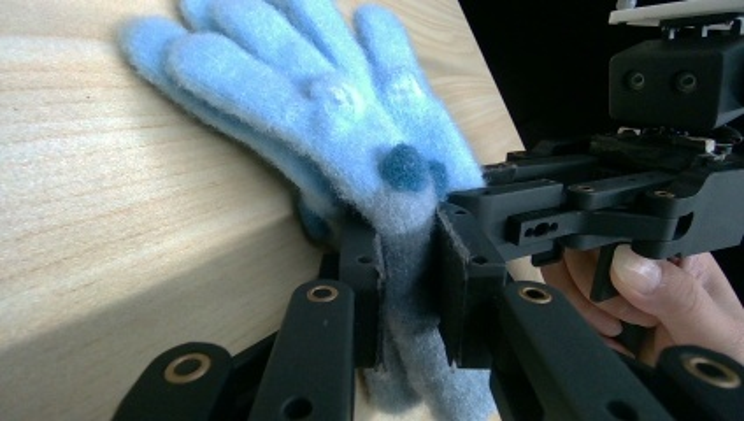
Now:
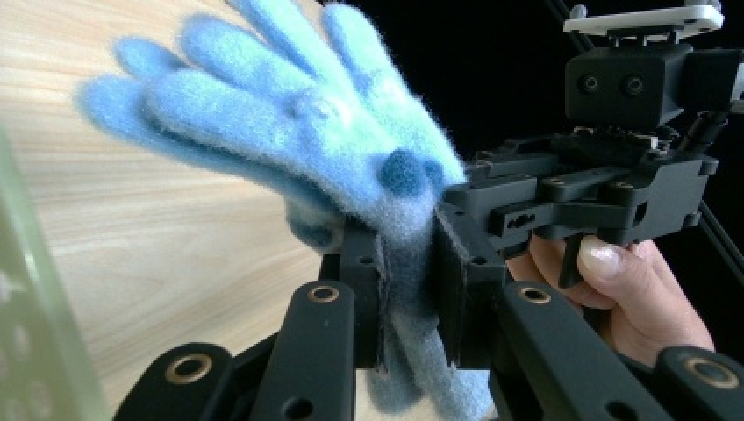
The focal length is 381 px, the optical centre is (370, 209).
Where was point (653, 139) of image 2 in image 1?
moved
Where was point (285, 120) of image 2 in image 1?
moved
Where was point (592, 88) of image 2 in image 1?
moved
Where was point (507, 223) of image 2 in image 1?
moved
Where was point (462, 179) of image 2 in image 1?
moved
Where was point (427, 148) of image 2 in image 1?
moved
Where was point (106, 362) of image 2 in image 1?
out of view
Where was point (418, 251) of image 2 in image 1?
moved
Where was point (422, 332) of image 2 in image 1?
moved
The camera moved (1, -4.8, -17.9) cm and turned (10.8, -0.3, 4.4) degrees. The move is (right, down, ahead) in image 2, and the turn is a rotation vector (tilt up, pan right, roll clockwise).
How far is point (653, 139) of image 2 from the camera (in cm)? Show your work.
Match in image 1: it moved, so can't triangulate
Estimated depth: about 15.5 cm
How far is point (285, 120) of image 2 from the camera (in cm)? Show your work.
Match in image 1: it moved, so can't triangulate
Estimated depth: about 8.0 cm
